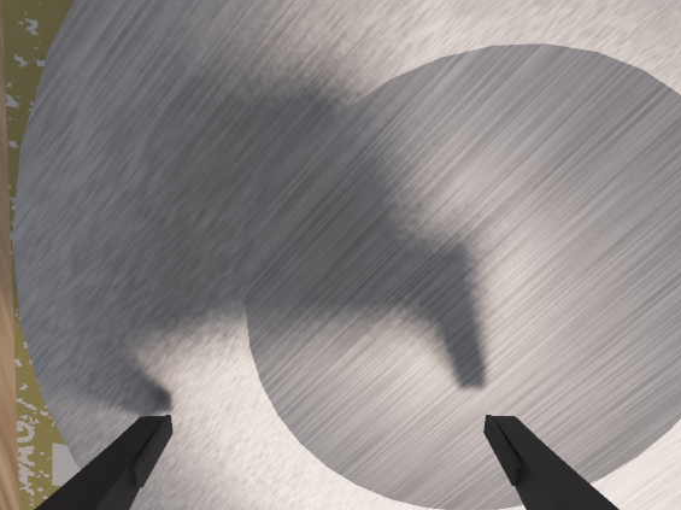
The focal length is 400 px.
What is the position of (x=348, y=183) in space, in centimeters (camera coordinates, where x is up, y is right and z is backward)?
(2.0, 0.2, -11.3)

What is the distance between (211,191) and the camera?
0.108m

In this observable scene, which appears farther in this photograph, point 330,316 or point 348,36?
point 330,316

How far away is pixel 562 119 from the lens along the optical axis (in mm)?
109

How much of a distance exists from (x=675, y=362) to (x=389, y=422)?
0.094 metres

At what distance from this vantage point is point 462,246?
0.119 m

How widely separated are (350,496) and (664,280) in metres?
0.124

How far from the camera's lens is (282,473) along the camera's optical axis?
0.450ft

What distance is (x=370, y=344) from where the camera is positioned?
0.127 meters

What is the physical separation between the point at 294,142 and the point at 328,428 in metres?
0.093

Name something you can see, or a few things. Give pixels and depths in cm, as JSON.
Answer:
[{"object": "plate", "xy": [382, 246], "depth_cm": 11.8}]

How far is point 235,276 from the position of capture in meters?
0.119

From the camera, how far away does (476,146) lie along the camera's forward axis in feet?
0.363

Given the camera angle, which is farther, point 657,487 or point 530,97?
point 657,487

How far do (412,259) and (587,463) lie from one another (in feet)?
0.328

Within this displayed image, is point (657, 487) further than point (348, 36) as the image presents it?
Yes

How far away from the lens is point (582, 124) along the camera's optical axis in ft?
0.359

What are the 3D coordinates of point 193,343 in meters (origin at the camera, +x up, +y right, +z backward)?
(-0.027, -0.044, -0.121)
